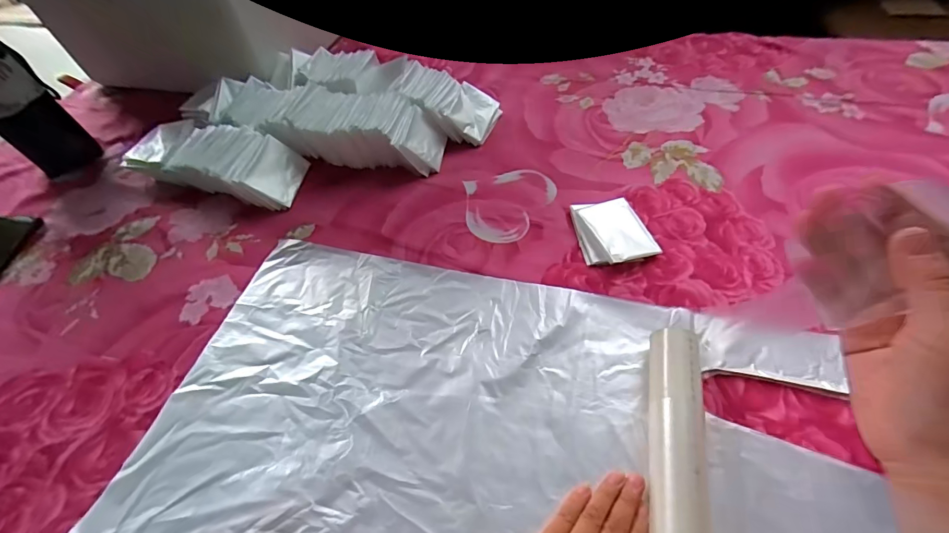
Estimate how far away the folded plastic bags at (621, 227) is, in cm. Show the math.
Endpoints: (579, 247), (650, 233)
Actual size ≈ 8.1 cm
Size in the image = √((650 − 579)² + (247 − 233)²) = 72 px
Focal length ≈ 400 px
Distance from the camera = focal length × actual size ÷ size in the image = 400 × 8.1 ÷ 72 = 45.0 cm
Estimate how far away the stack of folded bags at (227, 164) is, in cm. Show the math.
Endpoints: (141, 138), (303, 180)
Actual size ≈ 22.4 cm
Size in the image = √((303 − 141)² + (180 − 138)²) = 167 px
Distance from the camera = focal length × actual size ÷ size in the image = 400 × 22.4 ÷ 167 = 53.7 cm
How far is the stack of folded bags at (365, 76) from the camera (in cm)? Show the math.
Endpoints: (279, 54), (498, 118)
Actual size ≈ 34.7 cm
Size in the image = √((498 − 279)² + (118 − 54)²) = 228 px
Distance from the camera = focal length × actual size ÷ size in the image = 400 × 34.7 ÷ 228 = 60.9 cm
